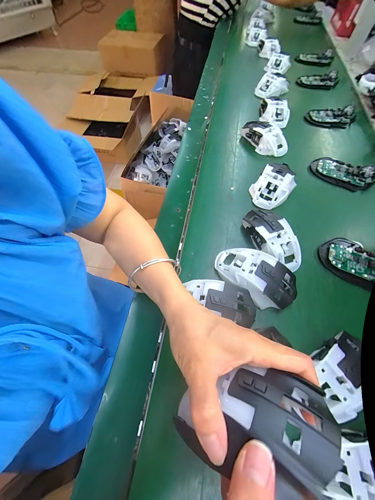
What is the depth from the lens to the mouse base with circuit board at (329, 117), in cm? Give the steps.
Edge pixels: (304, 120), (355, 114)
Actual size across the view ≈ 12.5 cm
Size in the image = √((355 - 304)² + (120 - 114)²) = 51 px
Focal length ≈ 200 px
Depth = focal length · actual size / size in the image = 200 · 12.5 / 51 = 49.0 cm
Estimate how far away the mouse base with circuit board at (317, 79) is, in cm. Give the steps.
Edge pixels: (295, 83), (338, 75)
Actual size across the view ≈ 12.7 cm
Size in the image = √((338 - 295)² + (83 - 75)²) = 44 px
Depth = focal length · actual size / size in the image = 200 · 12.7 / 44 = 57.7 cm
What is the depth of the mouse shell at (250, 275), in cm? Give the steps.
Edge pixels: (222, 251), (290, 304)
Actual size across the view ≈ 12.3 cm
Size in the image = √((290 - 222)² + (304 - 251)²) = 86 px
Depth = focal length · actual size / size in the image = 200 · 12.3 / 86 = 28.6 cm
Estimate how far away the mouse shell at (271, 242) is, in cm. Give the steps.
Edge pixels: (242, 219), (301, 257)
Actual size across the view ≈ 11.2 cm
Size in the image = √((301 - 242)² + (257 - 219)²) = 70 px
Depth = focal length · actual size / size in the image = 200 · 11.2 / 70 = 32.0 cm
